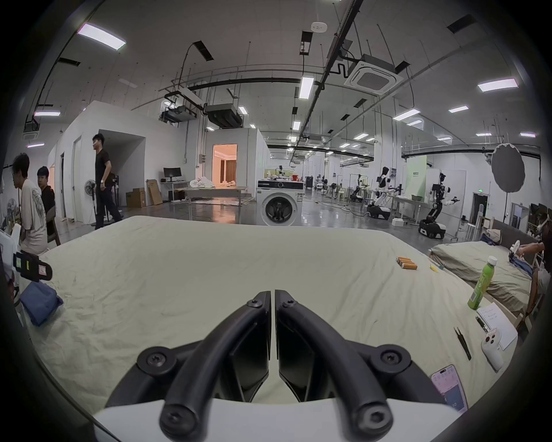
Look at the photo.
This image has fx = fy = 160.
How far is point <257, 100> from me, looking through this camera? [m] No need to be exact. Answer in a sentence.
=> The depth at point <257, 100> is 7.06 meters.
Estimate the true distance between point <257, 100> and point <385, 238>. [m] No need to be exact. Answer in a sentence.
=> Between point <257, 100> and point <385, 238>, the distance is 9.08 meters.
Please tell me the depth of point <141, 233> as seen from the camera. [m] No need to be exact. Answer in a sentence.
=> The image puts point <141, 233> at a depth of 0.73 meters.
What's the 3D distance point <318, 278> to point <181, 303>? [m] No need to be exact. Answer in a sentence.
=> The 3D distance between point <318, 278> and point <181, 303> comes to 0.40 meters.
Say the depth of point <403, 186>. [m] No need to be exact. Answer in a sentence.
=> The distance from the camera to point <403, 186> is 5.39 meters.
